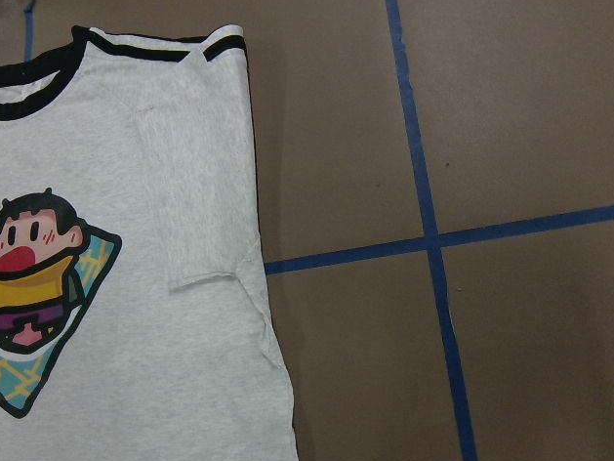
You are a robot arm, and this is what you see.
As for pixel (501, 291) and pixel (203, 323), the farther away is pixel (203, 323).
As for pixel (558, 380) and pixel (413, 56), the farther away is pixel (413, 56).
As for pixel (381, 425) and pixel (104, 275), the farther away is pixel (104, 275).
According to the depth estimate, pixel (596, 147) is 12.6 in from the camera.
